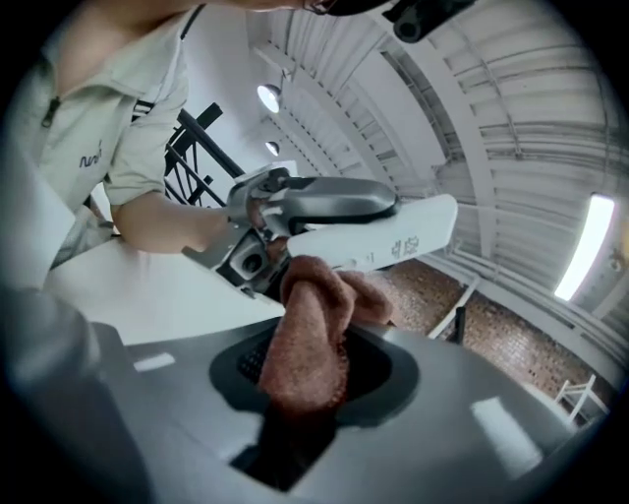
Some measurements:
Query: is pixel 418,279 closer than 1.8 metres to the camera
(yes/no)
Result: No.
Query: From where this photo was taken, how far away is pixel 379,171 in meters? Tell me briefly.
Result: I'd say 2.7 metres.
Query: Which is closer to the camera if you compare pixel 320,119 and pixel 227,132? Tell me briefly.
Result: Looks like pixel 320,119.
Query: What is the direct line distance between pixel 361,164 and pixel 227,132 in meters? Tell me briefly.
Result: ~4.6 metres
Query: Let me know the depth of pixel 361,164. I need it in meters. Tell me briefly.
Result: It's 3.2 metres away.
Query: Please report the distance between the lens and pixel 335,134. I need it in meters. Tell me briefly.
Result: 2.9 metres or so.
Query: Work out how far pixel 286,136 is from the camera's viewpoint. I need it in meters. Tell me briefly.
Result: About 4.9 metres from the camera.
Query: Compute the norm of the vector from pixel 418,279 to pixel 379,171. I need it in meters. Tell me briefly.
Result: Estimated: 2.4 metres.
